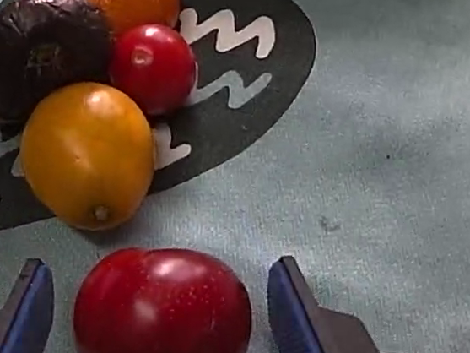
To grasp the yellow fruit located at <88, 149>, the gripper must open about 3.7 cm.
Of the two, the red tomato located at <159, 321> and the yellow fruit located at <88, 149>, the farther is the yellow fruit.
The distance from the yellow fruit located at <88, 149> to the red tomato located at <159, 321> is 5.0 cm.
